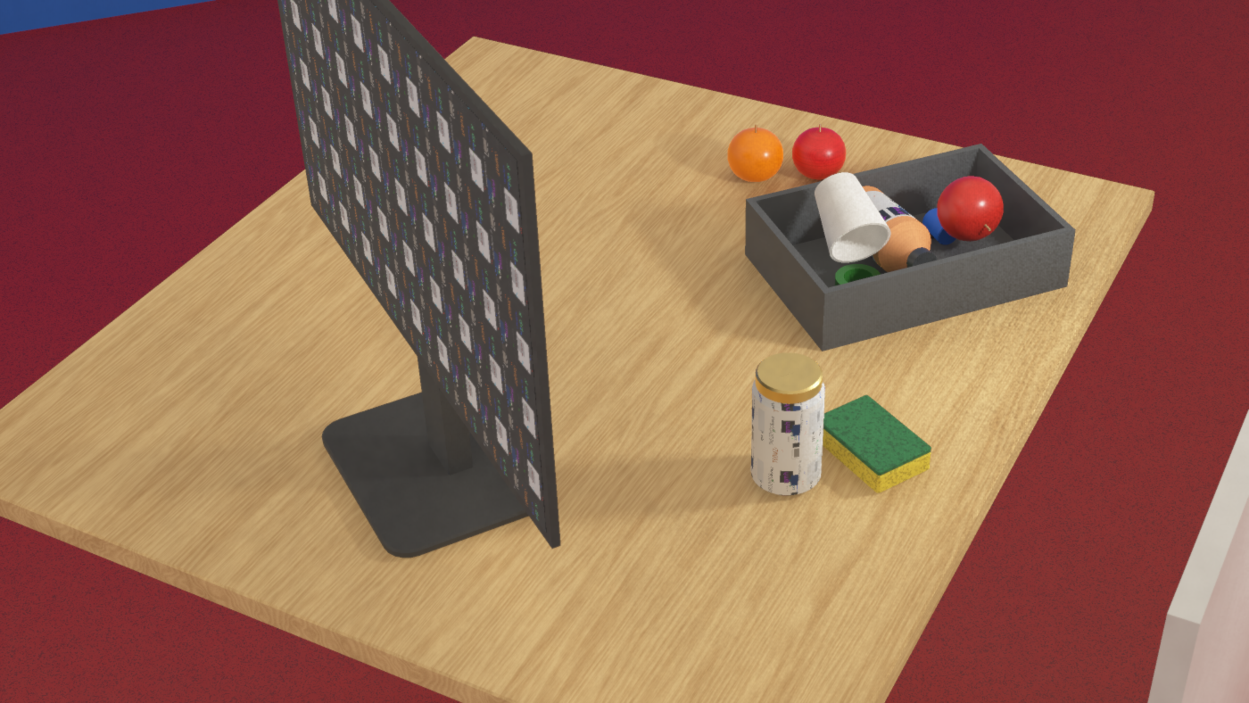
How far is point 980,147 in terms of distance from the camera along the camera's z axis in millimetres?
2047

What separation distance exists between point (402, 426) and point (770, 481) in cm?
37.8

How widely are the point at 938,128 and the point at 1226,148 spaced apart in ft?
1.89

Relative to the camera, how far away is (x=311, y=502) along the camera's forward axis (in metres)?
1.70

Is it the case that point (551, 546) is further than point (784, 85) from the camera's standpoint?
No

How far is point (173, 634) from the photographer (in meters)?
2.57

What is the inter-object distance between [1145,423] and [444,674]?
5.584 ft

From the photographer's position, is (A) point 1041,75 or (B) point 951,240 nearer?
(B) point 951,240

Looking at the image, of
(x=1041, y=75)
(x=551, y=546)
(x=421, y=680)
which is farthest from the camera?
(x=1041, y=75)

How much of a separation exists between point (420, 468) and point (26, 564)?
123.1 centimetres

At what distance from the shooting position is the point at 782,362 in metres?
1.65

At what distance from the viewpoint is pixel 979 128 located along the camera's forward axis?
11.992ft

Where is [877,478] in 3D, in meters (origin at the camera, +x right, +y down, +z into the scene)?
(0.240, 0.121, 1.675)

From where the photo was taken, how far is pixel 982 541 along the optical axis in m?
2.67

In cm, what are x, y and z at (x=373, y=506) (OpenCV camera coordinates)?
(-23.9, 14.8, 168.1)

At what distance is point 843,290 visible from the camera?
1.83 meters

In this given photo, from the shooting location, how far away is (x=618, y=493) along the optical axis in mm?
1699
